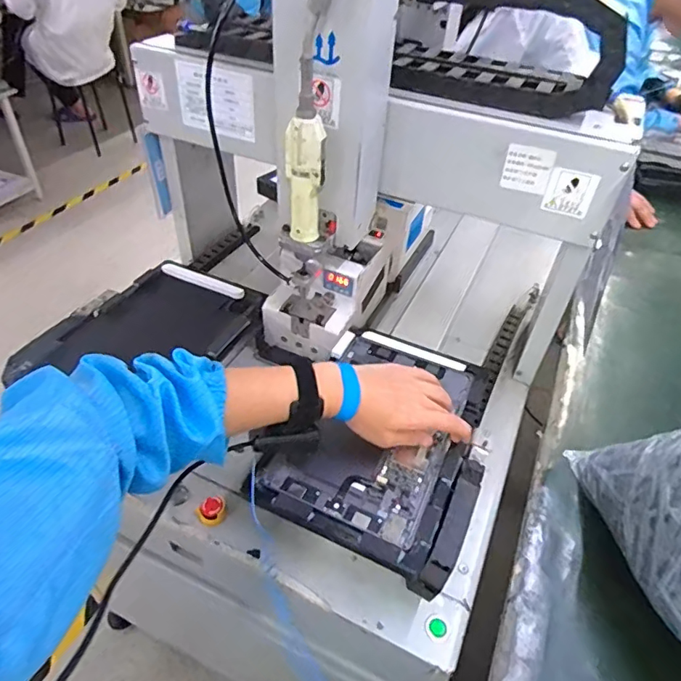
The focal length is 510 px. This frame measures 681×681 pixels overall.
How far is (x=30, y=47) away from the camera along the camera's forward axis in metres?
2.244

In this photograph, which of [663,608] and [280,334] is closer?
[663,608]

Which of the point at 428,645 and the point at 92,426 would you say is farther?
the point at 428,645

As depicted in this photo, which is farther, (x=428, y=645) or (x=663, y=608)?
(x=428, y=645)

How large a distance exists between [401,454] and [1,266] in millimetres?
1730

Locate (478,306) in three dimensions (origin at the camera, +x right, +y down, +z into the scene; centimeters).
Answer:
(23.9, -6.0, 88.1)

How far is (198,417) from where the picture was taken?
1.320 feet

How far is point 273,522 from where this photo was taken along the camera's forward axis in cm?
57.2

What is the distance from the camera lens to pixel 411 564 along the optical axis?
476mm

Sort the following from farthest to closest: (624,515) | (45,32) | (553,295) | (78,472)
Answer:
(45,32) → (553,295) → (624,515) → (78,472)

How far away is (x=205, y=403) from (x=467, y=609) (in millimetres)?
349

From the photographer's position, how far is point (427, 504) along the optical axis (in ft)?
1.689

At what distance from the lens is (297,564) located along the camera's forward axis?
54.5cm

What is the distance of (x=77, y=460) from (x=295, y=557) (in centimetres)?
29.7

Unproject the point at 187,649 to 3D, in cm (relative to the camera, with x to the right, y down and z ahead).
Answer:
(-30.7, 62.0, 102.2)

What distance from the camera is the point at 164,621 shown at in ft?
3.434

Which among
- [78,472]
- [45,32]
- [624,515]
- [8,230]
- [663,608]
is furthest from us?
[45,32]

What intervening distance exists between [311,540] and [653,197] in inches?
40.96

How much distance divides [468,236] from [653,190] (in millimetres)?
451

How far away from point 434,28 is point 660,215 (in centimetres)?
67.0

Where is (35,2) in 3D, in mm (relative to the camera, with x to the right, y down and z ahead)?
(-1232, -1367, 2059)

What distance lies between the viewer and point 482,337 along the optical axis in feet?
2.739

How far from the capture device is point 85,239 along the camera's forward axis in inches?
73.01
